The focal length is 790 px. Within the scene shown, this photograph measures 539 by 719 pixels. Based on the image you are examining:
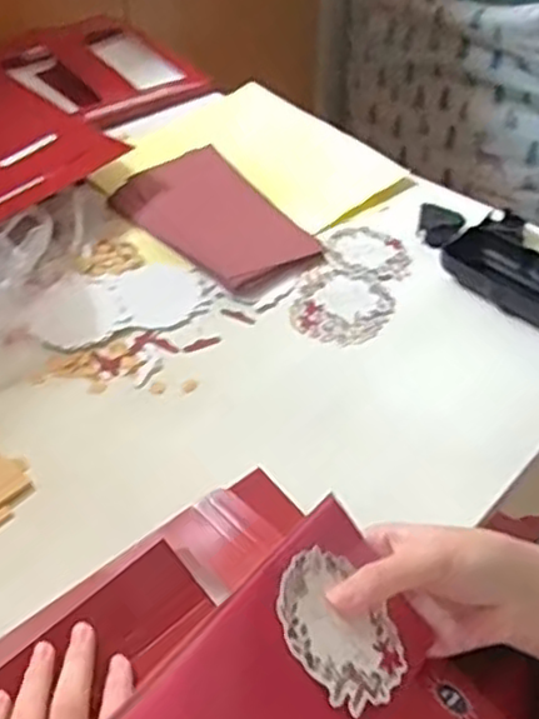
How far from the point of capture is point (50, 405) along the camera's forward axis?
0.54 meters

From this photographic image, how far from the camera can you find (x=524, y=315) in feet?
1.98

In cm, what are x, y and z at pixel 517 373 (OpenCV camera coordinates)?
(18.0, 1.2, 58.8)

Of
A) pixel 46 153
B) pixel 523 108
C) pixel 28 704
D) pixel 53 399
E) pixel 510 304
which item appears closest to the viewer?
pixel 28 704

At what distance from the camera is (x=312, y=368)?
0.58 meters

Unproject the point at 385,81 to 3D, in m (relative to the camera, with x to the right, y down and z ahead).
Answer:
(0.201, -0.480, 1.457)

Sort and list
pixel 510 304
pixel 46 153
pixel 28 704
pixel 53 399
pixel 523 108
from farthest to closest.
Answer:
pixel 523 108
pixel 46 153
pixel 510 304
pixel 53 399
pixel 28 704

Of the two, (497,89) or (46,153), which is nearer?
(46,153)

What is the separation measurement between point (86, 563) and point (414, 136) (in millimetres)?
1192

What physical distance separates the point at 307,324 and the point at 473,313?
124 mm

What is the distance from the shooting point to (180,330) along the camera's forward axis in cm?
59.5

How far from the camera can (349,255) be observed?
654mm

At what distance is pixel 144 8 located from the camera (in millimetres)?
1386

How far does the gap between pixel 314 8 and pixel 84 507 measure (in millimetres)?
1191

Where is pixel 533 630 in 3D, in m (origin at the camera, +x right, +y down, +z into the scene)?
(0.127, 0.131, 0.375)

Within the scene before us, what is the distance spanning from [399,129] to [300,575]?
1.26 meters

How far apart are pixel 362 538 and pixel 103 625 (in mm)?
135

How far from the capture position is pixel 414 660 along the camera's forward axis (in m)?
0.39

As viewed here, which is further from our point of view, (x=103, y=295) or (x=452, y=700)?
(x=103, y=295)

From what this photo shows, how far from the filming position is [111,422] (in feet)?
1.75

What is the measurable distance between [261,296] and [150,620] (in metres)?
0.30

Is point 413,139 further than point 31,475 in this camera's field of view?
Yes

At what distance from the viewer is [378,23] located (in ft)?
4.65
